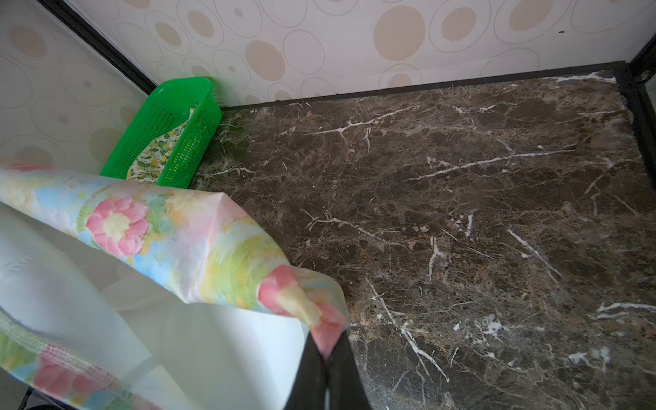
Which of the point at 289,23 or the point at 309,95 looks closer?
the point at 289,23

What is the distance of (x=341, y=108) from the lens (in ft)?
1.904

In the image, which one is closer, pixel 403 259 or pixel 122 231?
pixel 122 231

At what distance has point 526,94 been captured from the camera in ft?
1.454

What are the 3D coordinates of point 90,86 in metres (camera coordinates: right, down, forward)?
(-0.649, -0.299, 0.624)

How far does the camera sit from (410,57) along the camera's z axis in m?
0.515

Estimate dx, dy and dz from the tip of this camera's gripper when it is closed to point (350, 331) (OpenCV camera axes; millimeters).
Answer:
(39, 149, 287)

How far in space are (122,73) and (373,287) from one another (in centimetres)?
90.3

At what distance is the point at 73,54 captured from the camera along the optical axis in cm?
59.1

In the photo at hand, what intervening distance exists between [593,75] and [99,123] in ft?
3.780

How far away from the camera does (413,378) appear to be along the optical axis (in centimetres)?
33.2

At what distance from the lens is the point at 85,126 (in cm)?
62.0

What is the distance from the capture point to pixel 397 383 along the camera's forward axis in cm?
33.6

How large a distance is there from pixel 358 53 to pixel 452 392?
61.6 centimetres

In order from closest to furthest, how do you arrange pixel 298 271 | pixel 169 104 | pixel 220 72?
pixel 298 271 < pixel 220 72 < pixel 169 104

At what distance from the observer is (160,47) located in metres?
0.622

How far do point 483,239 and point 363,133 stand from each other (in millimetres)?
312

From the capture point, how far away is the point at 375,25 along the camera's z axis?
472 millimetres

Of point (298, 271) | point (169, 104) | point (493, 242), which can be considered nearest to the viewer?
point (298, 271)

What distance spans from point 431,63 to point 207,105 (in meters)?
0.582

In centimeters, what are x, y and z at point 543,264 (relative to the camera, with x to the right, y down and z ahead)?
(31.6, 8.3, 33.6)

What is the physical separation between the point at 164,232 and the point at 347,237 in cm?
35.2

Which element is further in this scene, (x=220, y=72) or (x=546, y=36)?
(x=220, y=72)

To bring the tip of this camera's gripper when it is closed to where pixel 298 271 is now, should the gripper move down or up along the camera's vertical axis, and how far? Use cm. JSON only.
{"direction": "up", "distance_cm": 1.9}

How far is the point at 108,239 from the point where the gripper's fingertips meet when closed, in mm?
123

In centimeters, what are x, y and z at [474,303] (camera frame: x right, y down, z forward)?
(22.0, 14.0, 34.4)

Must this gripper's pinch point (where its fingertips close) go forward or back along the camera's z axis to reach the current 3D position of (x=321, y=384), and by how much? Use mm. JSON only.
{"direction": "back", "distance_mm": 30}
